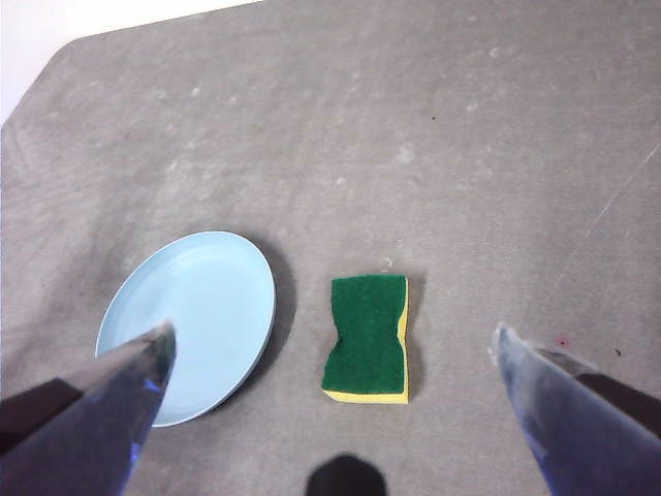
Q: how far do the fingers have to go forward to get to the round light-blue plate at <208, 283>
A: 33.0 centimetres.
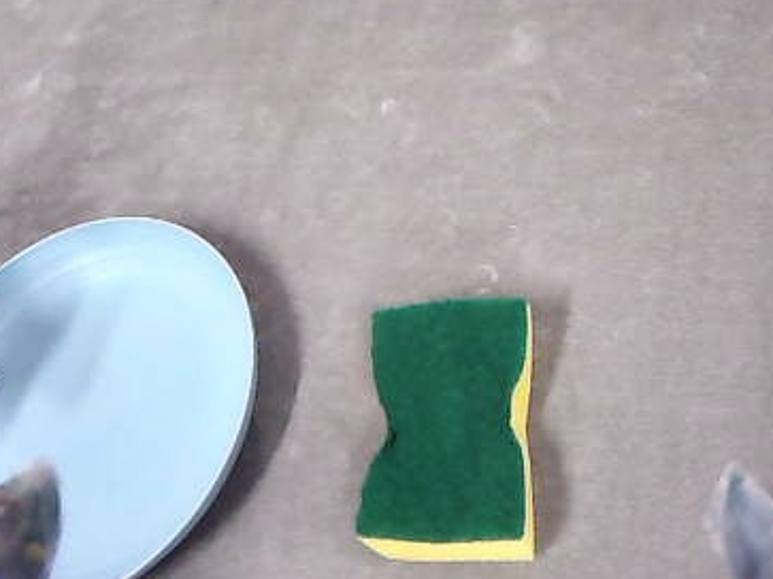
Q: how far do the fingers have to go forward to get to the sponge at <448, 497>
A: 19.2 centimetres.
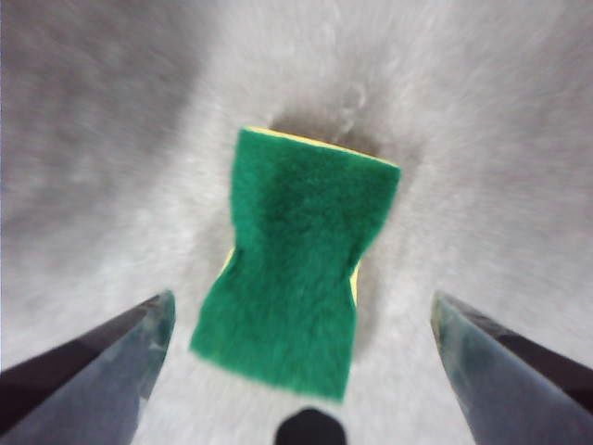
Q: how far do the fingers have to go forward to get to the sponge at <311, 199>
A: 4.0 centimetres.
